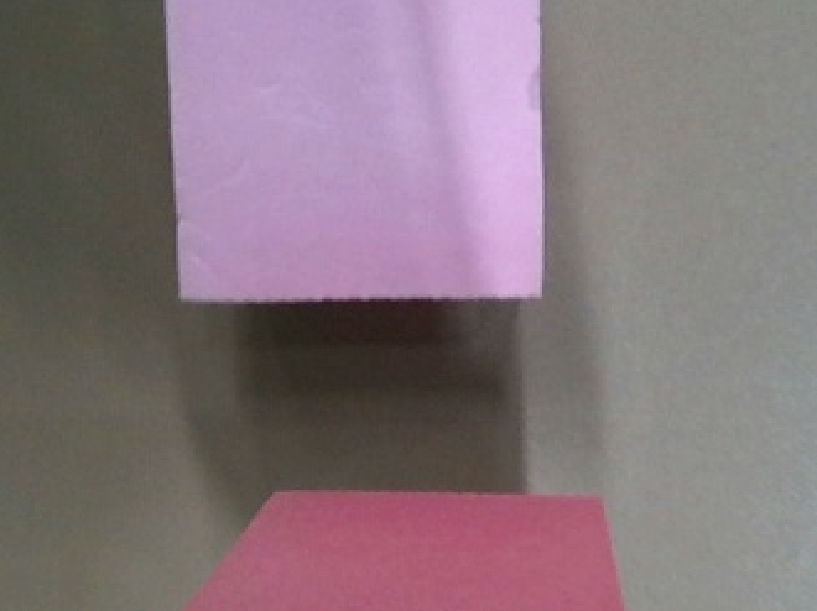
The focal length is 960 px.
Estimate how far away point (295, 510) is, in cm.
16.2
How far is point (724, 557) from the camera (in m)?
0.21
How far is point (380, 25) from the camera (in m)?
0.15
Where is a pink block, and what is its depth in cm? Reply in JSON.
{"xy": [355, 53], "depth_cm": 15.4}
